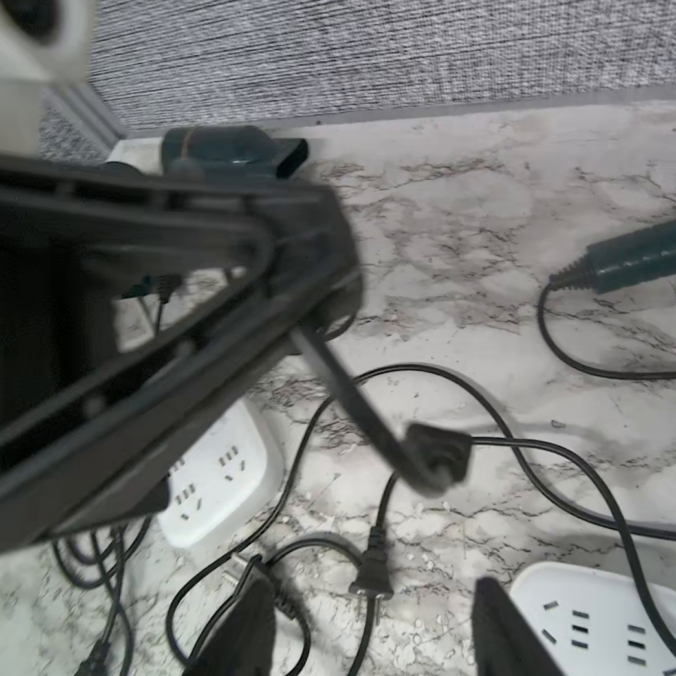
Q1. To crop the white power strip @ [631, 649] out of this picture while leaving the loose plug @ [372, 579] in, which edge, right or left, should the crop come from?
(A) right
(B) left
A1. A

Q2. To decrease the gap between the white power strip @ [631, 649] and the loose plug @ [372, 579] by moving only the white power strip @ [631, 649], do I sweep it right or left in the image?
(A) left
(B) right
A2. A

